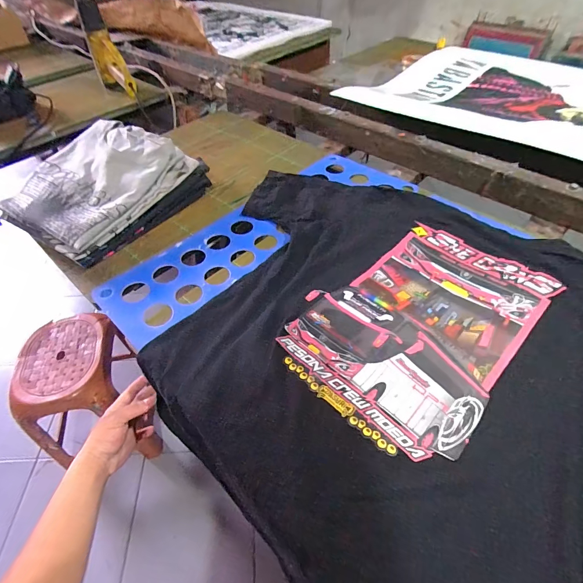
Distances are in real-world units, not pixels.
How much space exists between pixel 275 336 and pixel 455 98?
3.065 feet

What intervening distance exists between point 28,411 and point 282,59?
1411 millimetres

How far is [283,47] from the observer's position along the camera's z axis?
4.140ft

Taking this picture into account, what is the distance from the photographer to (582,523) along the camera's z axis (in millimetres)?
307

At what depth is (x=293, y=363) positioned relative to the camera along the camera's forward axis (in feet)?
1.341

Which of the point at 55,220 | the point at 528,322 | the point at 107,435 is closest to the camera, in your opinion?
the point at 107,435

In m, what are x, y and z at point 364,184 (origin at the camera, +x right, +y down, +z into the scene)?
(0.139, -0.208, 0.669)

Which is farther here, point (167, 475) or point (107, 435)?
point (167, 475)

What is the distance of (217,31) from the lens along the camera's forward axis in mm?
1388

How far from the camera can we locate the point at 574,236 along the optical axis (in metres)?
0.635

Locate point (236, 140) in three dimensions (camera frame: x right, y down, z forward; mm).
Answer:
(-135, -368, 824)

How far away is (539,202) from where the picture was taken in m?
0.646

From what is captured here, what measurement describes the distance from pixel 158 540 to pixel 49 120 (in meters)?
1.308

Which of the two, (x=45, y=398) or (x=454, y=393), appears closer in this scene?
(x=454, y=393)

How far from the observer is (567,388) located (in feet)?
1.287

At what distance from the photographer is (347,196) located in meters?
0.639

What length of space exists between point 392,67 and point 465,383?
1.138m

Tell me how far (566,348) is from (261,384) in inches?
14.68

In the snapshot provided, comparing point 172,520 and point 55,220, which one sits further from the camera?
point 172,520

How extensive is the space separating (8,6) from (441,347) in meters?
2.119

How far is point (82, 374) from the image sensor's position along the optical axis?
0.897m

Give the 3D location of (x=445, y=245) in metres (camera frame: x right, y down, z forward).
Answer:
(0.248, -0.074, 0.562)

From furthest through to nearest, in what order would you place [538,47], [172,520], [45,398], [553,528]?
[538,47] → [172,520] → [45,398] → [553,528]
